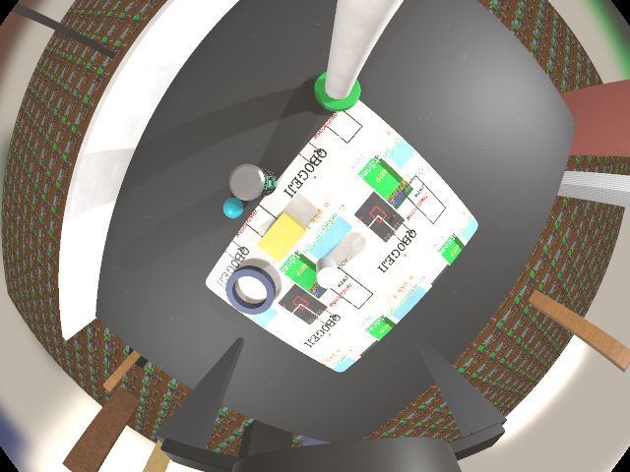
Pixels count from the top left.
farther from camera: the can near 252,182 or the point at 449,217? The point at 449,217.
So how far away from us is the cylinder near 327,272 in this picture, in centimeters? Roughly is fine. 42 cm.
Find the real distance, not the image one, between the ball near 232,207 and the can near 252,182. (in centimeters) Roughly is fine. 12 cm.
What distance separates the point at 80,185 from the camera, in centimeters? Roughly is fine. 30 cm.
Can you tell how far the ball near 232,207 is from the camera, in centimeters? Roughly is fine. 42 cm.
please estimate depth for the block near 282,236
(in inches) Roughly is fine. 17 in.
